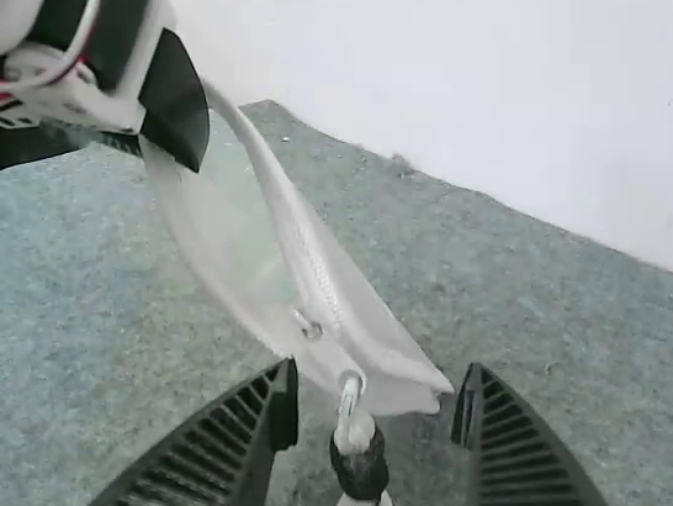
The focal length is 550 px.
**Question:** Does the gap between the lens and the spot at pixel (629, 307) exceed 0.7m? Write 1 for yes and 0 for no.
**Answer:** 0

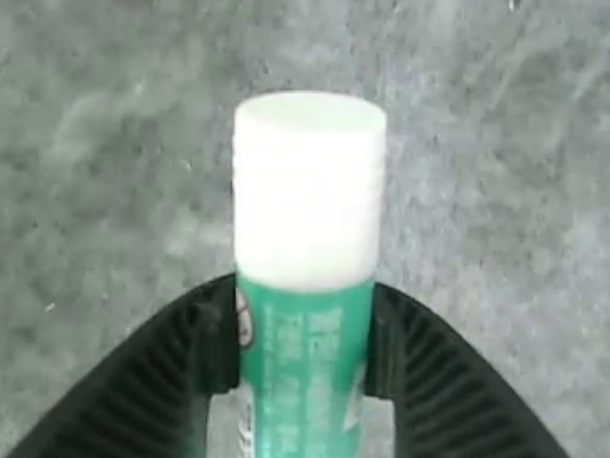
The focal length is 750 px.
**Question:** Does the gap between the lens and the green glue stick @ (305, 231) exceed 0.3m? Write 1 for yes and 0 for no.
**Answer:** 0

